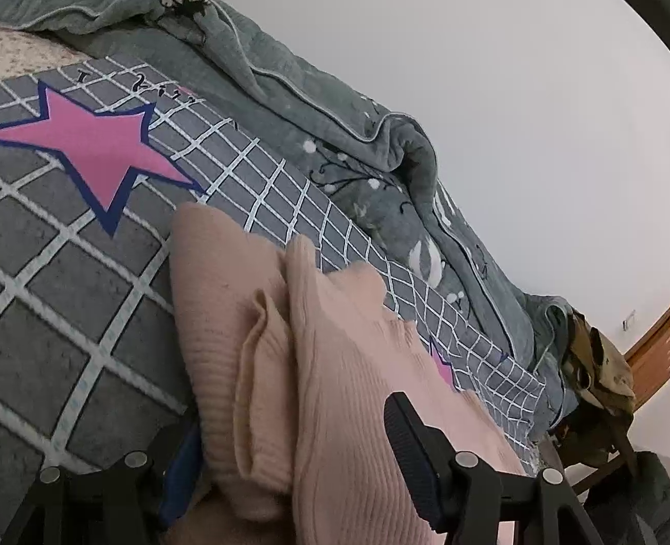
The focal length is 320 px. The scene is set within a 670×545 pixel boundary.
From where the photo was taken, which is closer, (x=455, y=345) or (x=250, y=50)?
(x=250, y=50)

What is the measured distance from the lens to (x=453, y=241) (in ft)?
1.829

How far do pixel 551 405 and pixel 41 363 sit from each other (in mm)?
942

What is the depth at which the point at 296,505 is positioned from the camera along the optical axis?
0.250 feet

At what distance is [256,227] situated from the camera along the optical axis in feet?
0.867

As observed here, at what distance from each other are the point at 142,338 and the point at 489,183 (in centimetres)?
97.5

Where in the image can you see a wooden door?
[668,333]

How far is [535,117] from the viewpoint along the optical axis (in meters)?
0.759

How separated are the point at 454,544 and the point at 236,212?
25.9cm

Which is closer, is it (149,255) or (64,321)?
(64,321)

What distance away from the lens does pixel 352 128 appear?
0.459 meters

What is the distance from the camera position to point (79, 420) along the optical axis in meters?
0.064

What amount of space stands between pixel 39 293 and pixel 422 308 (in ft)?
1.517

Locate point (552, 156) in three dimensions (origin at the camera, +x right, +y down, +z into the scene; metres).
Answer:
(0.713, -0.402, 0.806)

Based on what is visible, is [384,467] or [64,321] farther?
[384,467]

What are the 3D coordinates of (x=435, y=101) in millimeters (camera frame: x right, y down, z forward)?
(287, -485, 763)

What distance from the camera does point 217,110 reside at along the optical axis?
32.4 cm

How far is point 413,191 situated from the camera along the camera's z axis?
521mm

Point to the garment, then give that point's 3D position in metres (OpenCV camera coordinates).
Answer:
[307,370], at (-0.010, 0.036, 0.113)
